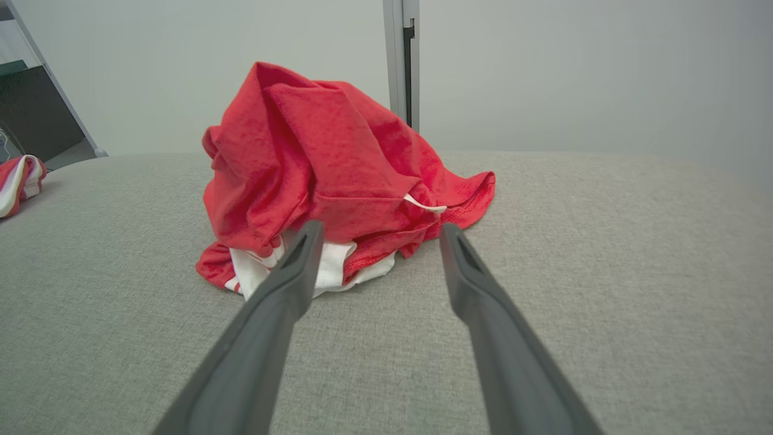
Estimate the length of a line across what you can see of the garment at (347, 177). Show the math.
True size ~ 13.1 cm
Edges: (343, 286), (352, 85)
Apparent size = sqrt((352 - 343)**2 + (286 - 85)**2) = 201 px
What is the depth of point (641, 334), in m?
0.16
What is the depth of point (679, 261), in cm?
20.4
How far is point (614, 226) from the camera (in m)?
0.24
